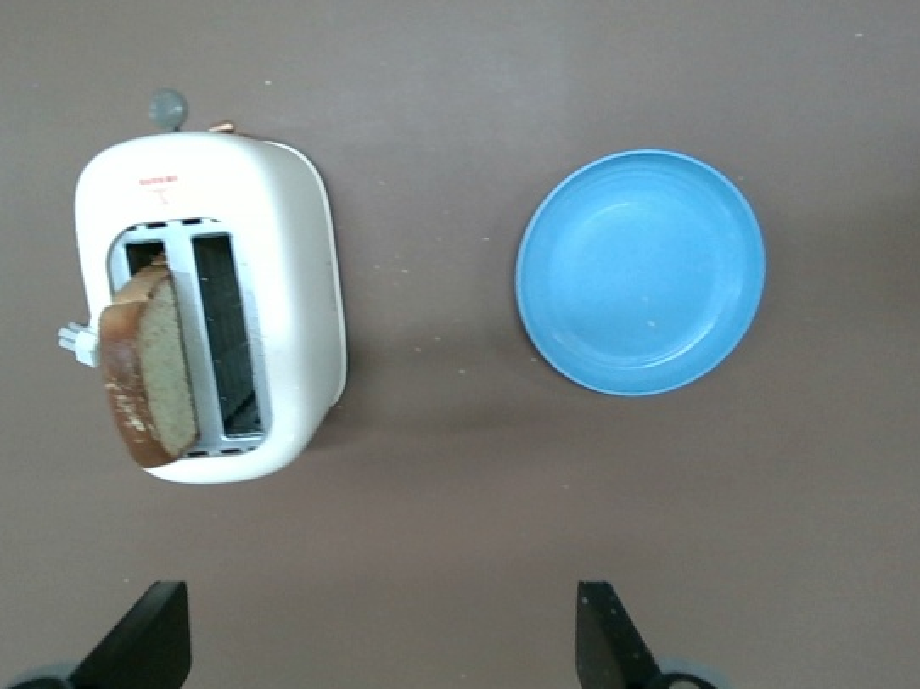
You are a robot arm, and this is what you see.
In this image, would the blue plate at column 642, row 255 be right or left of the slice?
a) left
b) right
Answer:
b
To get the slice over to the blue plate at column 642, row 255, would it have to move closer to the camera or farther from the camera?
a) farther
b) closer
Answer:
a
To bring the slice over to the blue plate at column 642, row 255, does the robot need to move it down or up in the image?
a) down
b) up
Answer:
b
